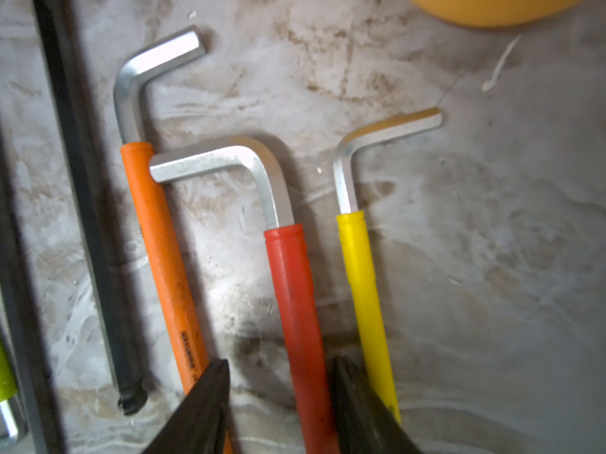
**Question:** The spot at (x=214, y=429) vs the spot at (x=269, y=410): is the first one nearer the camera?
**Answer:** yes

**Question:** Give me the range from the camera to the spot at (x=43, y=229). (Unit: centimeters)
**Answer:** 10.9 cm

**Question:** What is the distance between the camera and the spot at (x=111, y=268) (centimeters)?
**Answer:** 9.9 cm

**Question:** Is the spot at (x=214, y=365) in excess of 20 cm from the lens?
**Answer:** no

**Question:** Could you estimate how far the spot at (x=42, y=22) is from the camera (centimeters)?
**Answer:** 9.4 cm

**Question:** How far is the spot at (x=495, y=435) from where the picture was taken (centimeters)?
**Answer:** 9.4 cm

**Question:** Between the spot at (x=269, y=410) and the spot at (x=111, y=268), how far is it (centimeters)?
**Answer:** 8.5 cm

